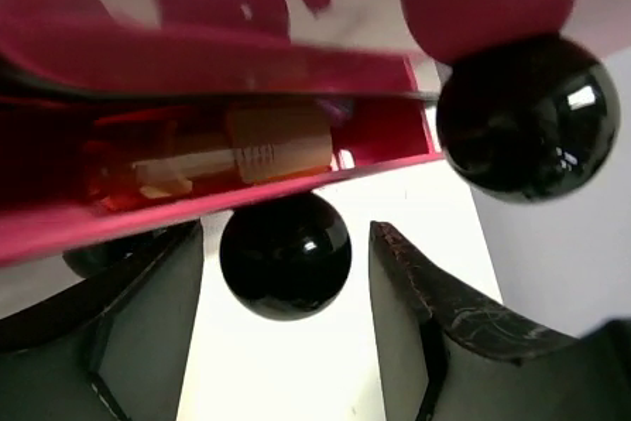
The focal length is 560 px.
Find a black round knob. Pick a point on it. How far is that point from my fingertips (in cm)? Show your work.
Where the fingertips would meet: at (282, 233), depth ≈ 14.9 cm
Black round knob: at (285, 255), depth ≈ 13.0 cm
Ahead = object depth − fingertip depth = 13.0 − 14.9 = -1.9 cm
Right of the fingertips ≈ 0.1 cm
Down from the fingertips ≈ 0.3 cm
Distance = √(ahead² + right² + down²) = √((-1.9)² + 0.1² + 0.3²) = 1.9 cm
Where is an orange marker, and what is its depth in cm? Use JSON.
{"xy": [215, 158], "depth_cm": 10.5}
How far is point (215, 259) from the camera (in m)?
0.244
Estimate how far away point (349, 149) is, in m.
0.156
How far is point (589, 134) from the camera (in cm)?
9.4
